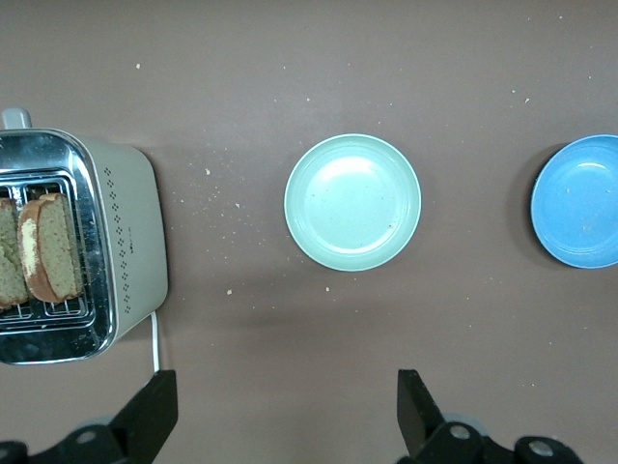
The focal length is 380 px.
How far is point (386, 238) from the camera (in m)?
0.57
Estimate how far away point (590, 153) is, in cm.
55.7
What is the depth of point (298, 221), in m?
0.56
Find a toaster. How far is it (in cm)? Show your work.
Pixel: (106, 179)
Endpoints: (84, 138), (84, 359)
Size in pixels = 359 - 138 = 221 px
True size ~ 23.5 cm
Distance from the camera = focal length * true size / size in pixels = 380 * 23.5 / 221 = 40.4 cm
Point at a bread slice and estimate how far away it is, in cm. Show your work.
Pixel: (45, 234)
Endpoints: (39, 198), (58, 301)
Size in pixels = sqrt((58 - 39)**2 + (301 - 198)**2) = 105 px
True size ~ 9.9 cm
Distance from the camera = focal length * true size / size in pixels = 380 * 9.9 / 105 = 35.8 cm
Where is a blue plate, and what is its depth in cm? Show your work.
Pixel: (575, 188)
Endpoints: (574, 142), (574, 266)
Size in pixels = 266 - 142 = 124 px
True size ~ 18.6 cm
Distance from the camera = focal length * true size / size in pixels = 380 * 18.6 / 124 = 57.0 cm
